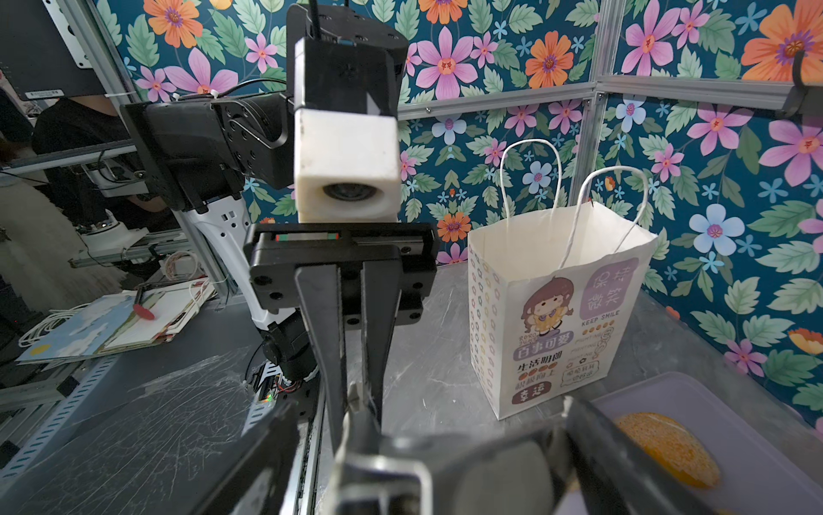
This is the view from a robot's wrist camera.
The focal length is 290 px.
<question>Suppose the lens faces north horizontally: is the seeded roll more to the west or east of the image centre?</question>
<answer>east</answer>
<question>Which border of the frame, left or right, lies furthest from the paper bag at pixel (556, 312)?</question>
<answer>left</answer>
